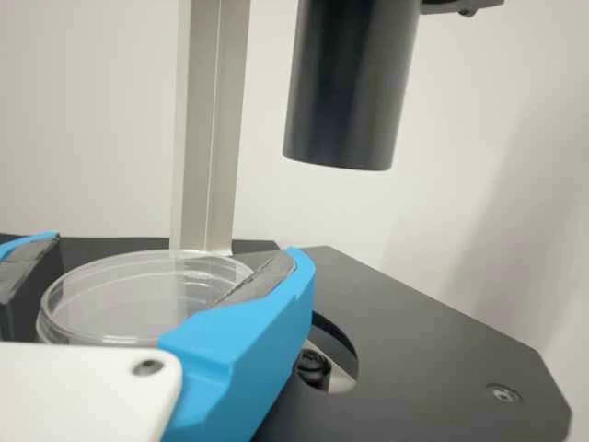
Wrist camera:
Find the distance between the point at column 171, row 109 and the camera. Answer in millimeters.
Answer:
654 mm
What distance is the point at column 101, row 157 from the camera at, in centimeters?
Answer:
67.7 cm
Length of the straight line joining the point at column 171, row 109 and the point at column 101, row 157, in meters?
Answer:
0.146 m
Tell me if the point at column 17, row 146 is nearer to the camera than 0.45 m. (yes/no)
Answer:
no
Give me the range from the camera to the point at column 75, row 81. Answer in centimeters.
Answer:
63.5 cm
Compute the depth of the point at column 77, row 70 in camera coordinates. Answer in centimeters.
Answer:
63.0 cm
